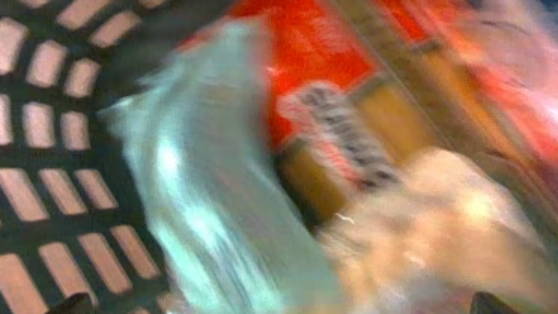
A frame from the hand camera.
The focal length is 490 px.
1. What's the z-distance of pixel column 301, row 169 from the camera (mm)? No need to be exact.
206 millimetres.
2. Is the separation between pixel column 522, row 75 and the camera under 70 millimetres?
No.
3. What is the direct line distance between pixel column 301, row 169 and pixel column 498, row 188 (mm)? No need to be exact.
77 millimetres.
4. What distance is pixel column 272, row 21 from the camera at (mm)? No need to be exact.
210 millimetres.
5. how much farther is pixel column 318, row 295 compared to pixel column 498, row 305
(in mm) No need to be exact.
104 millimetres.
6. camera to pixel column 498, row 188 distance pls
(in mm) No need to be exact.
170 millimetres.
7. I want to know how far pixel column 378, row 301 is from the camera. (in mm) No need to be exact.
184 millimetres.
